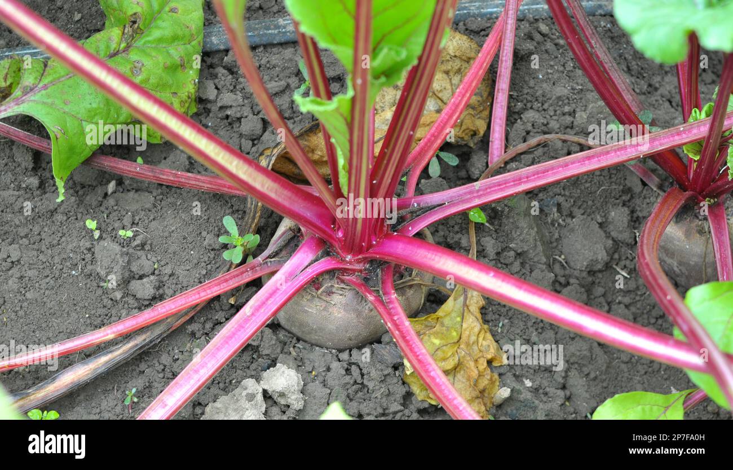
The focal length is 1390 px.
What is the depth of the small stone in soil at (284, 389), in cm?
94.0
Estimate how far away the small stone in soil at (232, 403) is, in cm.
93.3
